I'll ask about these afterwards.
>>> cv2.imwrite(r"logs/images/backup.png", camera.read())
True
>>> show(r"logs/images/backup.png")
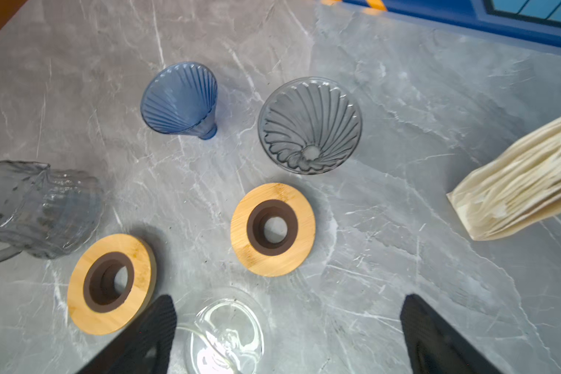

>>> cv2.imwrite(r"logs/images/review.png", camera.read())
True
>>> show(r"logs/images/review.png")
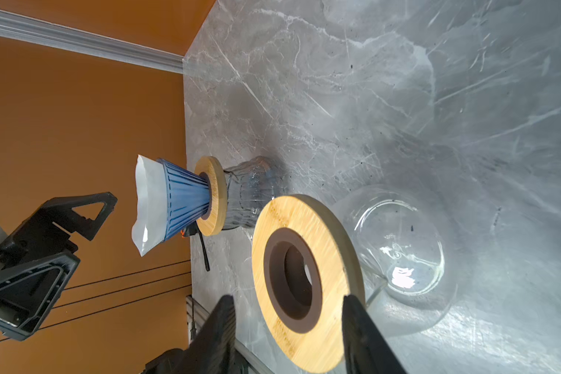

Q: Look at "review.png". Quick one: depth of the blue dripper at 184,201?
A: about 280 mm
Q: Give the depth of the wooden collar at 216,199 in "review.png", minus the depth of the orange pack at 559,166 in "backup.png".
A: 88 mm
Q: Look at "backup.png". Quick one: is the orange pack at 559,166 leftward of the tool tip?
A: no
